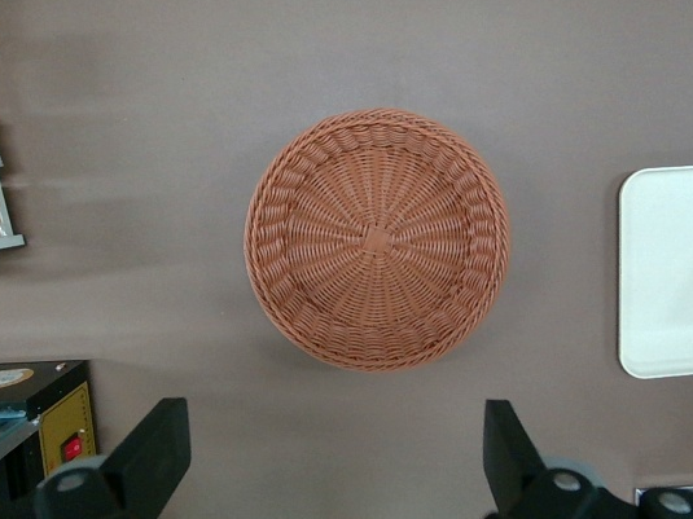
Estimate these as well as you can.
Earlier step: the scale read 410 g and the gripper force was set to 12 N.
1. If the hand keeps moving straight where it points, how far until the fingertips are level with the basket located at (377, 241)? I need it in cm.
Approximately 43.8 centimetres.
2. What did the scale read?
The scale read 410 g.
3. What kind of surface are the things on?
A plain grey surface
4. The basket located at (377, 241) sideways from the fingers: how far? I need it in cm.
1.4 centimetres to the right.
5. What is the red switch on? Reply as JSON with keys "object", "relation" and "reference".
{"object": "red switch", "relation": "on", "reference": "black and yellow box"}
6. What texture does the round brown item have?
Woven wicker, radiating from the centre
